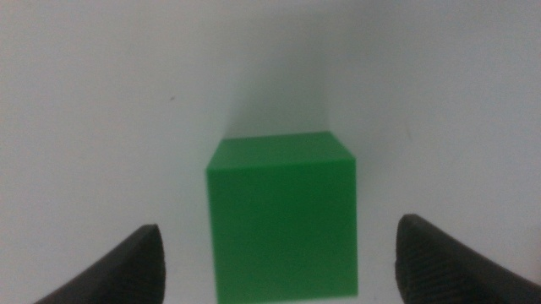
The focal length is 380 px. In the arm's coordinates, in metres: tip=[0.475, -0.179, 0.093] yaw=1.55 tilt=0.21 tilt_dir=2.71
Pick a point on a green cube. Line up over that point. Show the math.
Green cube: pixel (283, 217)
Going straight down, the gripper lands at: (279, 239)
Gap right in the image ≈ 0.001 m
Gap up in the image ≈ 0.008 m
Image right, in the arm's axes = (cos(yaw), sin(yaw)) = (cos(1.55), sin(1.55)) = (0.021, 1.000)
Image up, in the arm's axes = (-sin(yaw), cos(yaw)) = (-1.000, 0.021)
Move = gap right × image right + gap up × image up = 0.001 × (0.021, 1.000) + 0.008 × (-1.000, 0.021) = (-0.008, 0.001) m
Target = tip + move = (0.475, -0.179) + (-0.008, 0.001) = (0.467, -0.178) m
Distance to move = √((-0.008)² + 0.001²) = 0.008 m
Lined up already (within 0.02 m)? 0.008 < 0.02, so yes
